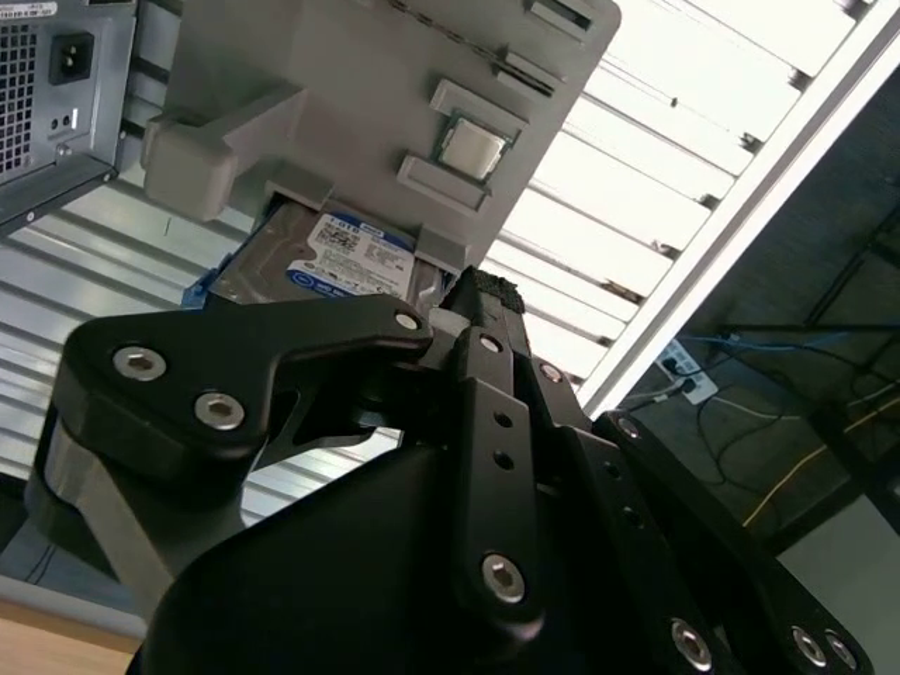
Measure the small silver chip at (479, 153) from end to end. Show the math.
True size ≈ 3.5 cm
Endpoints: (445, 137), (498, 162)
Size in pixels = √((498 − 445)² + (162 − 137)²) = 59 px
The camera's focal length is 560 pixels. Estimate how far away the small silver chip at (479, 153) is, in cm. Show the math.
Distance from the camera = focal length × true size ÷ size in pixels = 560 × 3.5 ÷ 59 = 33.2 cm
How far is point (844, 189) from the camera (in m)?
1.17
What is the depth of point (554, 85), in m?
0.30
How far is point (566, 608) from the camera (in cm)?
7.4
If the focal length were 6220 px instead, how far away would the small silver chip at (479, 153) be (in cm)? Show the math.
Distance from the camera = focal length × true size ÷ size in pixels = 6220 × 3.5 ÷ 59 = 369.0 cm
